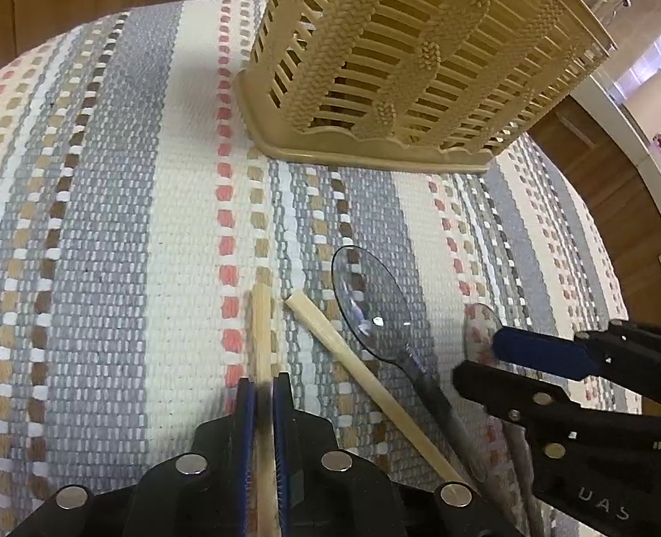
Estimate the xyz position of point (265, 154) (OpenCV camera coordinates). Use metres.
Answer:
(-0.030, -0.055, 0.177)

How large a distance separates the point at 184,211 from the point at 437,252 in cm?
13.0

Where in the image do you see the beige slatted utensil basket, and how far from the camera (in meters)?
[421, 45], 0.135 meters

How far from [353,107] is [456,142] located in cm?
8.2

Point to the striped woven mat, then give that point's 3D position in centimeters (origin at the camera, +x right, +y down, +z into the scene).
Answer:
(79, 256), at (-9.1, -0.6, 11.8)

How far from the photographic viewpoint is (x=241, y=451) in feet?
0.266

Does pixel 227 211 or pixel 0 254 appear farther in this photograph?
pixel 227 211

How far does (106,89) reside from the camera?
154 millimetres

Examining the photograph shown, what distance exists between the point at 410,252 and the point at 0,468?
0.199 meters

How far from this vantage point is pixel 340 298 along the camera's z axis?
0.160 m

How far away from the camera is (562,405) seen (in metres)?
0.114

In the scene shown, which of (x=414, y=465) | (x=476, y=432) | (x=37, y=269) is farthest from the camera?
(x=476, y=432)

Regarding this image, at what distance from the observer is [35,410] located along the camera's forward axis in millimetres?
89

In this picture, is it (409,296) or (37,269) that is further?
(409,296)

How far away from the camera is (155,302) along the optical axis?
125 millimetres

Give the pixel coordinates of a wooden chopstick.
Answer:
(262,331)

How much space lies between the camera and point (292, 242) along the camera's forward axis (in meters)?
0.161

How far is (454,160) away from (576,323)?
155 mm

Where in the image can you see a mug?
(658,104)

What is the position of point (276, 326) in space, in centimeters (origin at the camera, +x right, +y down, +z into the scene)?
(-2.0, 2.2, 14.2)

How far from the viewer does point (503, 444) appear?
0.170 metres
